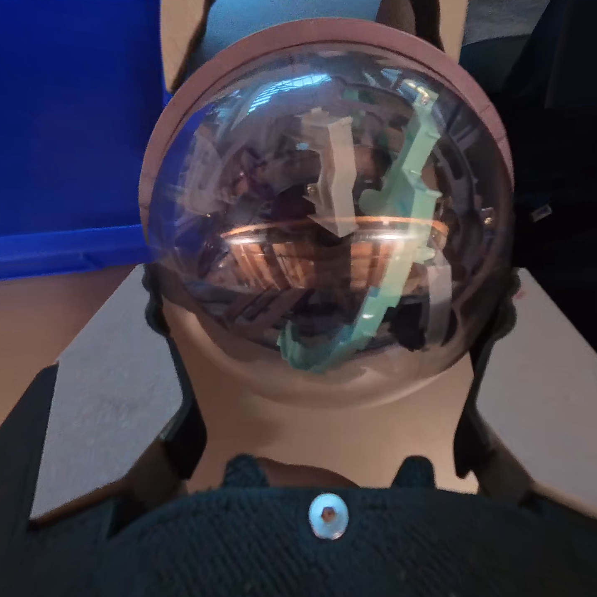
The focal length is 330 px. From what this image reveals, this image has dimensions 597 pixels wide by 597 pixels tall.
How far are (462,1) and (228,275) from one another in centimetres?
16.2

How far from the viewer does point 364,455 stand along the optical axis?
0.733 ft

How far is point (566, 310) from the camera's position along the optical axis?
24.1 centimetres

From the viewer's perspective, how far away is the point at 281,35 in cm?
10.3

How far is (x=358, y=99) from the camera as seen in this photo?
9.8cm

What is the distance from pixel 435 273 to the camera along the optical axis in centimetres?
10.1

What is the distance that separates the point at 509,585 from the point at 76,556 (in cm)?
6.1

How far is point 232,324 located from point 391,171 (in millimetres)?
71

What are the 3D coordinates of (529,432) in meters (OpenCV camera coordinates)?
(0.045, 0.026, 0.062)

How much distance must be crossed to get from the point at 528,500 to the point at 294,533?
41mm

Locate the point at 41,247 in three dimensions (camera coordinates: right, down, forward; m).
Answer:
(-0.143, -0.030, 0.205)

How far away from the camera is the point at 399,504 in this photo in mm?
51

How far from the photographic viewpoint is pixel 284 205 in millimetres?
101

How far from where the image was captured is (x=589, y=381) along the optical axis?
2.75 inches

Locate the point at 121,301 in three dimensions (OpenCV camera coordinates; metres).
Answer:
(-0.051, 0.000, 0.106)

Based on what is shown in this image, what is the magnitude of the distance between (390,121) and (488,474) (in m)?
0.10

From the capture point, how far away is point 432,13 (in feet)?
0.46
